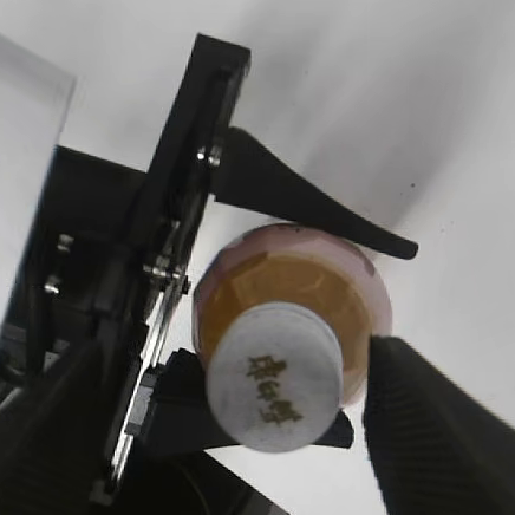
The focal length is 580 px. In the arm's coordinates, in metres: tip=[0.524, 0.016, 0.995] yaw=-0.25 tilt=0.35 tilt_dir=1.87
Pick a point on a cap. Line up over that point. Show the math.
Cap: at (272, 376)
Going straight down, the gripper lands at: (239, 378)
Offset right in the picture ≈ 0.007 m
Offset up in the picture ≈ 0.001 m
Picture right, in the arm's axes = (cos(yaw), sin(yaw)) = (cos(-0.25), sin(-0.25)) = (0.969, -0.247)
Picture up, in the arm's axes = (-sin(yaw), cos(yaw)) = (0.247, 0.969)
Move = offset right × picture right + offset up × picture up = 0.007 × (0.969, -0.247) + 0.001 × (0.247, 0.969) = (0.007, -0.001) m
Target = tip + move = (0.524, 0.016) + (0.007, -0.001) = (0.531, 0.015) m
Length of the move = √(0.007² + (-0.001)²) = 0.007 m
Lined up before the move (within 0.02 m)? 0.007 < 0.02, so yes
